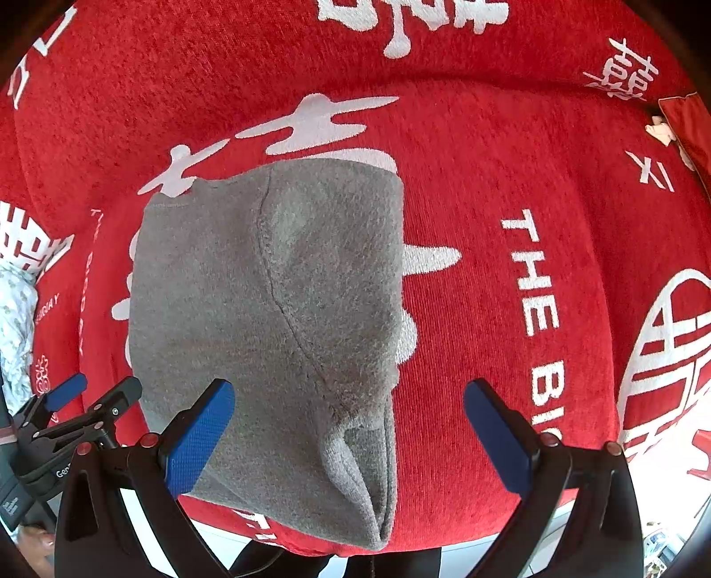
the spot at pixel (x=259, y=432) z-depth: 138 mm
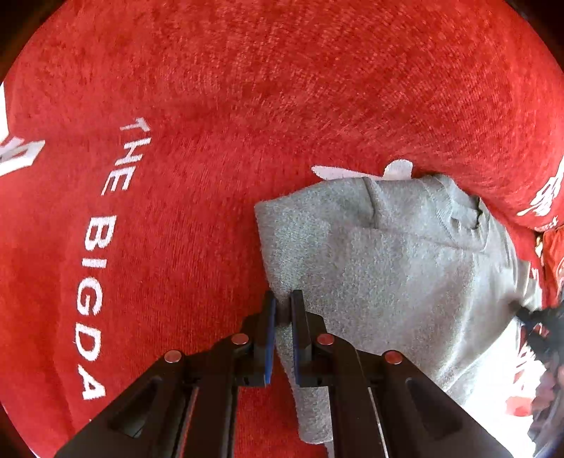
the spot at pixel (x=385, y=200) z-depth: 165 mm
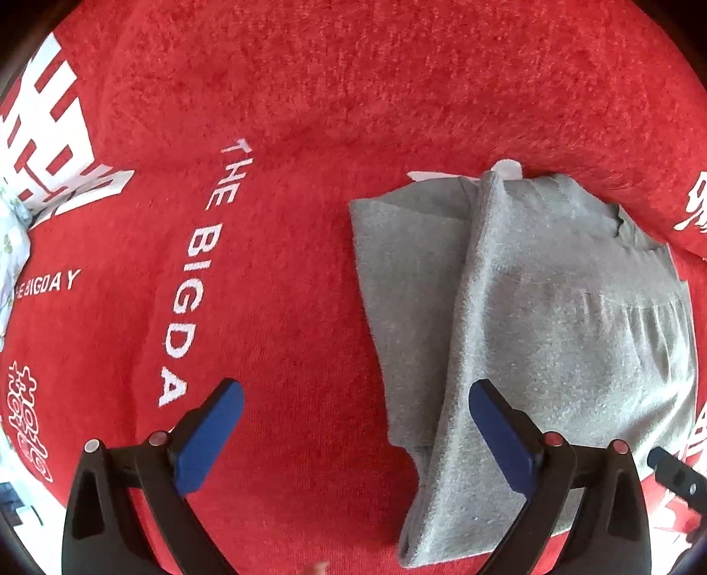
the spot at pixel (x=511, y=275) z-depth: 168 mm
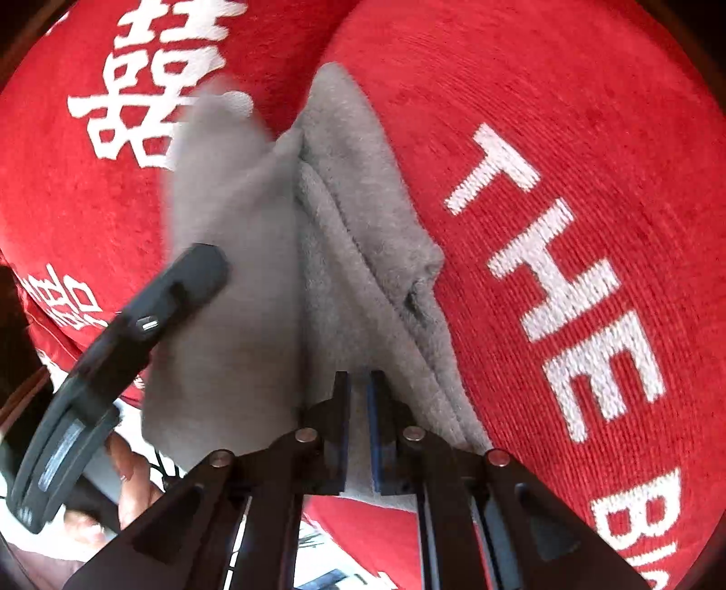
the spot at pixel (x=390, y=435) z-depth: 82 mm
